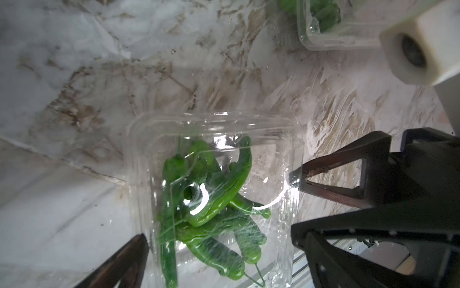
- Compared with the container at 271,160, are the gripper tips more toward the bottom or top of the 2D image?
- The gripper tips are nearer the bottom of the 2D image than the container at 271,160.
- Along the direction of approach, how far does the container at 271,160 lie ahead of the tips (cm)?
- 12.1 cm in the pointing direction.
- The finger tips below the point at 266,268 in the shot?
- No.
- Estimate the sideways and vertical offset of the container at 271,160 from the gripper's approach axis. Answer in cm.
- Move 5.8 cm right and 2.1 cm down.
